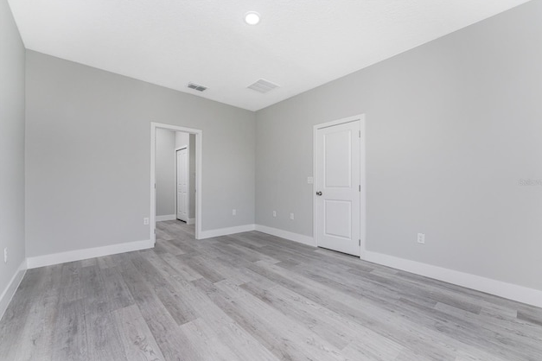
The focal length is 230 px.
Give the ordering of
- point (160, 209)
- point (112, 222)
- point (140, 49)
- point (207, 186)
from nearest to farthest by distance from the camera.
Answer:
point (140, 49)
point (112, 222)
point (207, 186)
point (160, 209)

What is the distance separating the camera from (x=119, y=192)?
3660 mm

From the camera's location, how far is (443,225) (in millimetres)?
2634

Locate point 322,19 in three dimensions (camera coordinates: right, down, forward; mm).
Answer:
(535, -1654, 2395)

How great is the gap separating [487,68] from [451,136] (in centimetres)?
71

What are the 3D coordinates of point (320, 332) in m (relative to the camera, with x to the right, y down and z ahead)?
(0.37, 1.14, 1.72)

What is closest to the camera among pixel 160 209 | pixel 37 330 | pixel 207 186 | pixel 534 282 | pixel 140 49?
pixel 37 330

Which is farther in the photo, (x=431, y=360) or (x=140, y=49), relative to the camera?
(x=140, y=49)

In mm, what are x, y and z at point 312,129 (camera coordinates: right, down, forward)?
(749, -905, 4172)

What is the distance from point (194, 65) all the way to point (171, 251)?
287 cm

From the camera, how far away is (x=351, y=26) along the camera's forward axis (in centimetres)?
249

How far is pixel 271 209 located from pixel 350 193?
1903 millimetres

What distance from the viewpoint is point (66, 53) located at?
312cm

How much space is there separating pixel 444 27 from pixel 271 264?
11.3 feet

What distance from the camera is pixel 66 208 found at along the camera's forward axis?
323 centimetres

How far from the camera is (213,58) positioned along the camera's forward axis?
3168 mm

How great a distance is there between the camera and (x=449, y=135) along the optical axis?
2.61 metres

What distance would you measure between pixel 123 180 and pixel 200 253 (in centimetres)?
168

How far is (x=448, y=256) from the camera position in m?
2.59

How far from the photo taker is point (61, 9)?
2334mm

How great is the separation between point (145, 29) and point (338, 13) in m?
2.06

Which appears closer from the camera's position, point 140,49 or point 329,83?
point 140,49

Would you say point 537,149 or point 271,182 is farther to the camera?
point 271,182
